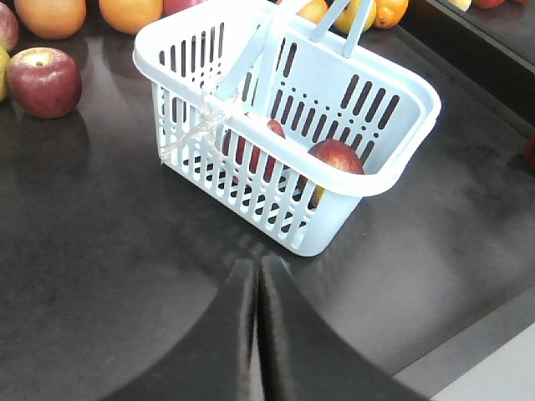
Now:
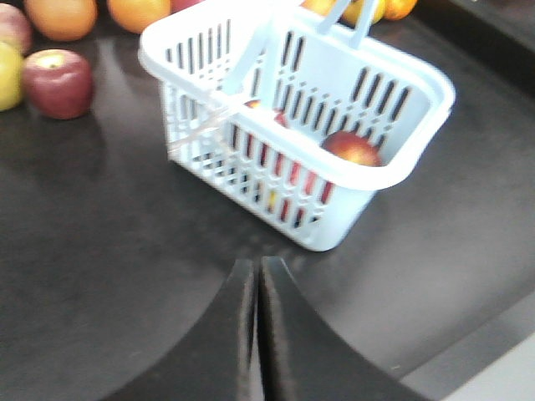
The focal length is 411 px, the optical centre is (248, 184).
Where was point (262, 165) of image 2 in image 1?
[253, 170]
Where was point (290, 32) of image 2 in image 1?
[284, 38]
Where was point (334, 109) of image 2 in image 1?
[323, 116]
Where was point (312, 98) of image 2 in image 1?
[301, 103]
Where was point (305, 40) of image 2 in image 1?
[298, 46]
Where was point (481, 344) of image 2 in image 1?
[464, 353]
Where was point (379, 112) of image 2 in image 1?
[367, 119]
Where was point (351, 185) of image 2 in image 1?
[340, 190]
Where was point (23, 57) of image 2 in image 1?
[9, 54]
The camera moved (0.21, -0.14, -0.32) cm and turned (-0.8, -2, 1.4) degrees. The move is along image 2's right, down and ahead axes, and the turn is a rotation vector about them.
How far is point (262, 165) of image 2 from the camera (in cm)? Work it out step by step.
Same point in image 1: (253, 170)
Lens distortion: small
Corrected for the turn = (253, 170) rotated by (0.8, 2, -1.4) degrees = (267, 164)
Parallax in x = 267 - 262 = 5 px, too small to triangulate
Depth by eye ≈ 41.6 cm
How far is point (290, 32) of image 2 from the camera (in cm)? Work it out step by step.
Same point in image 1: (284, 38)
Lens distortion: small
Corrected for the turn = (284, 38) rotated by (0.8, 2, -1.4) degrees = (295, 30)
Parallax in x = 295 - 290 = 5 px, too small to triangulate
Depth by eye ≈ 48.8 cm
